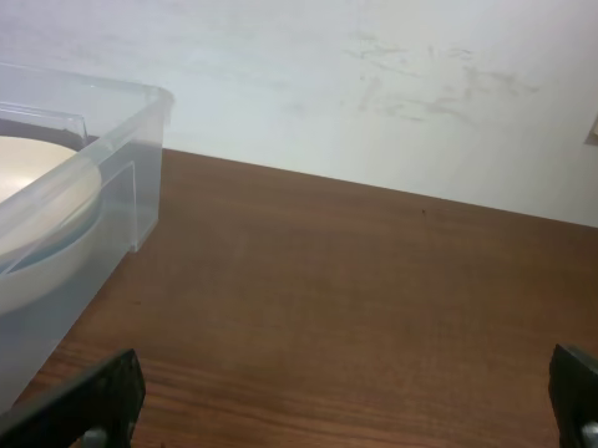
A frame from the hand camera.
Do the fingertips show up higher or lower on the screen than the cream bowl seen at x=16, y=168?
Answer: The fingertips are lower in the picture.
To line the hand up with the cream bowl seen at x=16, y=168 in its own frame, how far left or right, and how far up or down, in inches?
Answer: It's 11.5 in to the left and 1.4 in down.
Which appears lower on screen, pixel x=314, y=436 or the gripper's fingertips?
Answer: In the picture, pixel x=314, y=436 appears lower than the gripper's fingertips.
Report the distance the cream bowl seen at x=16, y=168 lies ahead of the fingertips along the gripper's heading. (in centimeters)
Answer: Something like 27.8 cm.
